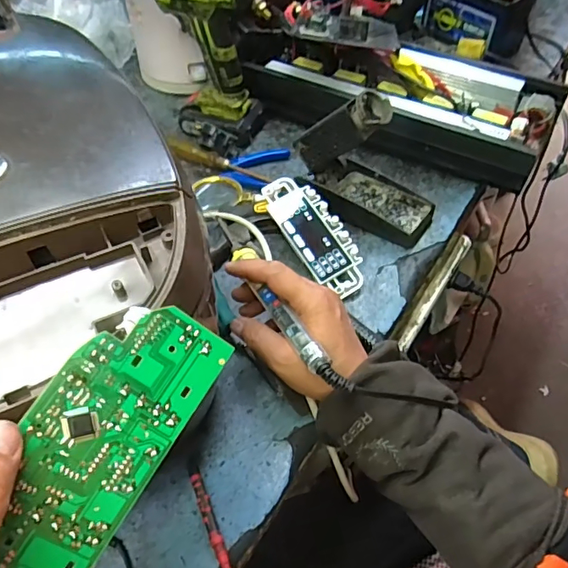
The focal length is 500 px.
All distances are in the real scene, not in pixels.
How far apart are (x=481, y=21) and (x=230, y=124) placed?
0.460m

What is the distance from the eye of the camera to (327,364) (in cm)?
37.4

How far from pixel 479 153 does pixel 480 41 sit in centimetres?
30.0

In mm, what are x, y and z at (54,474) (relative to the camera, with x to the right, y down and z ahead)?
(-103, 86, 220)

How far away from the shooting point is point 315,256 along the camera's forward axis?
54.8cm

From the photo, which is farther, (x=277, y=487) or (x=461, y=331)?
(x=461, y=331)

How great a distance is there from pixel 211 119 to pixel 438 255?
14.18 inches

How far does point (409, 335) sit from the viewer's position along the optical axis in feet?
1.789

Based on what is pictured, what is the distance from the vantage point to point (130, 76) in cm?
84.4

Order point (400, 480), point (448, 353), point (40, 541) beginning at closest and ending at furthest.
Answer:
point (40, 541)
point (400, 480)
point (448, 353)

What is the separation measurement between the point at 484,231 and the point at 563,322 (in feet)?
1.424

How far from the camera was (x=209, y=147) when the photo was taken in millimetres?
676

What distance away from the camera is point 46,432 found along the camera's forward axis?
221mm

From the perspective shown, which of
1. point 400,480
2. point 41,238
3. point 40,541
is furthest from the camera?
point 400,480

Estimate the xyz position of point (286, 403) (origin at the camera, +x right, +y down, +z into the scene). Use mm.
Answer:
(3, 113, 456)

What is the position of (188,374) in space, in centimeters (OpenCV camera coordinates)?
(-4.8, 4.6, 24.8)

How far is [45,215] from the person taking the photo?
26.8 cm

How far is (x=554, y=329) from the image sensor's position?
59.77 inches

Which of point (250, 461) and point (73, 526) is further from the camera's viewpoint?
point (250, 461)

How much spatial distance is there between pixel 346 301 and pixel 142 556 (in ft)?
1.011

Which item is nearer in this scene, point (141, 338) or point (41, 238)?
point (141, 338)

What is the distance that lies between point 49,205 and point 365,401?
261 mm

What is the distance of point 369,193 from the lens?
63.8 centimetres
